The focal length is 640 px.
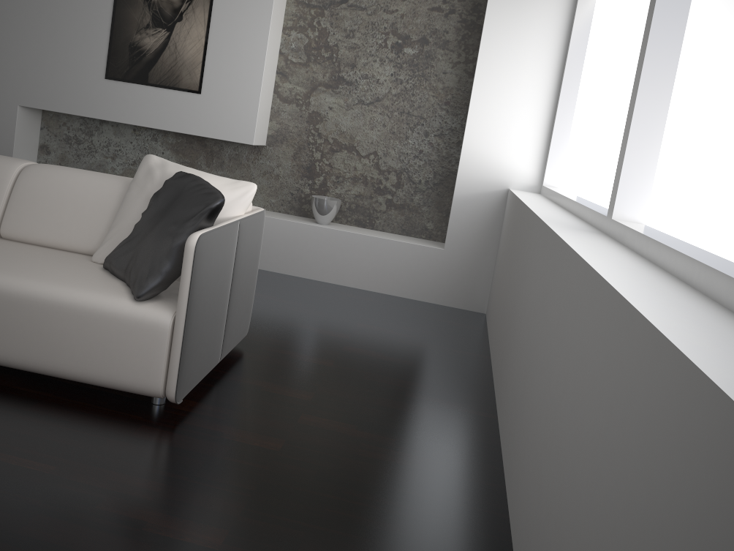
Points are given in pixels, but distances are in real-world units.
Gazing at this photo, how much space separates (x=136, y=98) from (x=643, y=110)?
11.9ft

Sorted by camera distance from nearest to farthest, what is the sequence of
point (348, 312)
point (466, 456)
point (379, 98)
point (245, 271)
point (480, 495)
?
point (480, 495) → point (466, 456) → point (245, 271) → point (348, 312) → point (379, 98)

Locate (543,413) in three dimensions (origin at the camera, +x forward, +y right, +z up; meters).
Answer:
(1.78, 0.47, -0.36)

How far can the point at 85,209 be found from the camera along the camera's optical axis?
2.81 metres

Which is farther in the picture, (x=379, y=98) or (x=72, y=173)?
(x=379, y=98)

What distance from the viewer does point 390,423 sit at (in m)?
2.57

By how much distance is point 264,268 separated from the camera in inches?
183

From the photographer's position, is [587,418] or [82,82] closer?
[587,418]

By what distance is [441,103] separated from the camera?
177 inches

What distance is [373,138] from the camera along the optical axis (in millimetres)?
4628

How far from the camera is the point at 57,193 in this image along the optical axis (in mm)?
2833

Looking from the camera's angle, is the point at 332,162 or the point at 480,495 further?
the point at 332,162

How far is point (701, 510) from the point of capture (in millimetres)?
750

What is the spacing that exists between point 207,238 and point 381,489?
1.01m

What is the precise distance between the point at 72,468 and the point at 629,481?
1.57 metres

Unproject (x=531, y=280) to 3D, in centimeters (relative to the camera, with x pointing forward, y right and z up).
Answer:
(245, 62, -2)

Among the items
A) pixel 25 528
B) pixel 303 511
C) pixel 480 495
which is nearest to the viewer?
pixel 25 528

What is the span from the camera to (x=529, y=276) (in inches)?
98.8

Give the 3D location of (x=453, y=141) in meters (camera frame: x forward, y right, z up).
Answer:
(4.54, 0.62, 0.96)

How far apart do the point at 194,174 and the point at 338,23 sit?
2.31 meters

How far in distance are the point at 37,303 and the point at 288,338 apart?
132 centimetres

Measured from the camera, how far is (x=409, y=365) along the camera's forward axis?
127 inches

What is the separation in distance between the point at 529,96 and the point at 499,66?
0.28 meters
